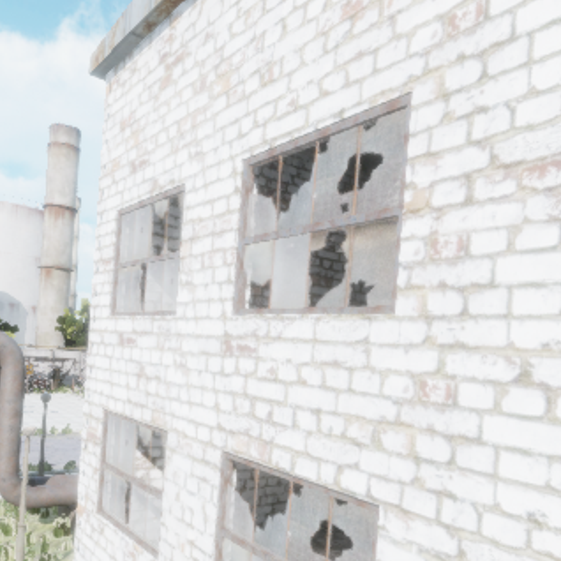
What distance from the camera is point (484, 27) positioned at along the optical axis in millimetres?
5222

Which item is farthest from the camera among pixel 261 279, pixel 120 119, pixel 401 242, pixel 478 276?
pixel 261 279

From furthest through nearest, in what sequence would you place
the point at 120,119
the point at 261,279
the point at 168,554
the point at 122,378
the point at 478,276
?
the point at 261,279
the point at 120,119
the point at 122,378
the point at 168,554
the point at 478,276

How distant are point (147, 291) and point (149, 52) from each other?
4.77 m

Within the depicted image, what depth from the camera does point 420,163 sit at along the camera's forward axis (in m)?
5.53

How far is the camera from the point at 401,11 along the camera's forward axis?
6035 mm

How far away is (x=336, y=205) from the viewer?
16449 mm

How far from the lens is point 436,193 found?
17.5 ft

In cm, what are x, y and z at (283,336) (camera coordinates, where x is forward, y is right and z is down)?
(678, 2, 70)

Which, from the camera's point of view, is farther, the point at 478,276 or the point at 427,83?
the point at 427,83

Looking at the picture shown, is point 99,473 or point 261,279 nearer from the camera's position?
point 99,473

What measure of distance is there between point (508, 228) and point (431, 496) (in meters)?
2.36

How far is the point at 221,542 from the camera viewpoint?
732 centimetres

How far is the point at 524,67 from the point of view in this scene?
15.9 feet

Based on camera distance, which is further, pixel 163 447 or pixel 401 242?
pixel 163 447

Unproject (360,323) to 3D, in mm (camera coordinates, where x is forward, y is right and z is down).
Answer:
(5809, 815, 476)

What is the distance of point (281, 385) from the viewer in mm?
6670

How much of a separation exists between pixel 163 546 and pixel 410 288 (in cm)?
599

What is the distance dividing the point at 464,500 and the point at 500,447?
1.86 feet

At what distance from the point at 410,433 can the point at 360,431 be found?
62 centimetres

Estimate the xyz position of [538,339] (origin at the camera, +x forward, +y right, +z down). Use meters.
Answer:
(4.34, 1.95, 0.48)

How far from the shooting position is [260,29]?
8079 mm

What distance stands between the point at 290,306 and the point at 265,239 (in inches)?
312
